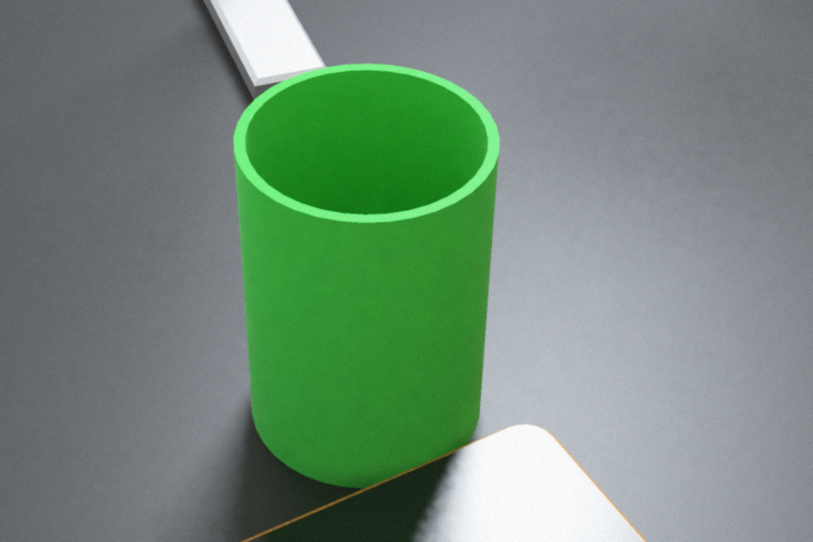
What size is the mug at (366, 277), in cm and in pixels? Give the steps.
True size ≈ 12.3 cm
Edges: (366, 64), (366, 487)
Size in pixels = 487 − 64 = 423 px
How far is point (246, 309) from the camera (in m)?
0.444
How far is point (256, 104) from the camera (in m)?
0.426
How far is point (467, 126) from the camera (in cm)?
43.4
